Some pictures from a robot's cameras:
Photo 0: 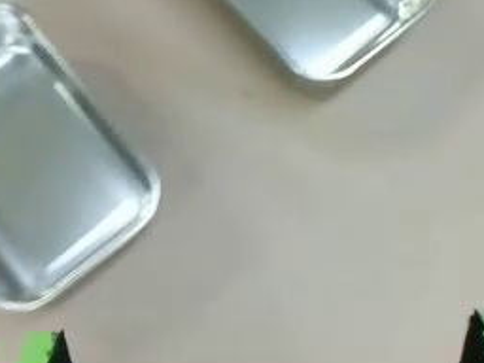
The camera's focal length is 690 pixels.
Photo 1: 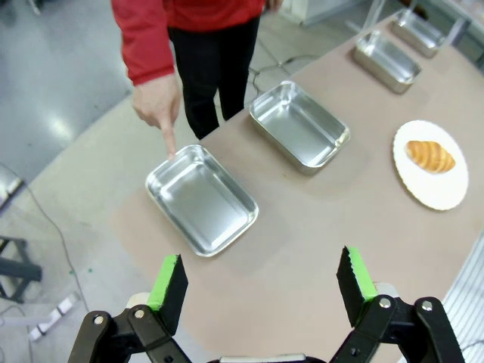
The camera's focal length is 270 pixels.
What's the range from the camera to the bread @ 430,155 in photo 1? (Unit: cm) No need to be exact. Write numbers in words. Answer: Fifty centimetres
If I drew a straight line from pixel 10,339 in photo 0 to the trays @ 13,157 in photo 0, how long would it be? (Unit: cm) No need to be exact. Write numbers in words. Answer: Thirteen centimetres
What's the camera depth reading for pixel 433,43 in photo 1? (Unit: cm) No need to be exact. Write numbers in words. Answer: Sixty-nine centimetres
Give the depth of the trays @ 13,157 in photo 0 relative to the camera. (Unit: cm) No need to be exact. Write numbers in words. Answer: Forty-six centimetres
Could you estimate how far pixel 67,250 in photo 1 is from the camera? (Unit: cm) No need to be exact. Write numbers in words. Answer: One hundred thirty-eight centimetres
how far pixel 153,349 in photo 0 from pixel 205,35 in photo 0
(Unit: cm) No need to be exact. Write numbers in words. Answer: Twenty-two centimetres
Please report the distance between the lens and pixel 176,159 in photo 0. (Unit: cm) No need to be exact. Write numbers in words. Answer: Forty-seven centimetres
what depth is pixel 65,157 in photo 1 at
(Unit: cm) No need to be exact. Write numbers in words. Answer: One hundred sixty centimetres
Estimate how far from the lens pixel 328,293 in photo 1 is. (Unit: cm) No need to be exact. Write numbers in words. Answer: Forty-five centimetres
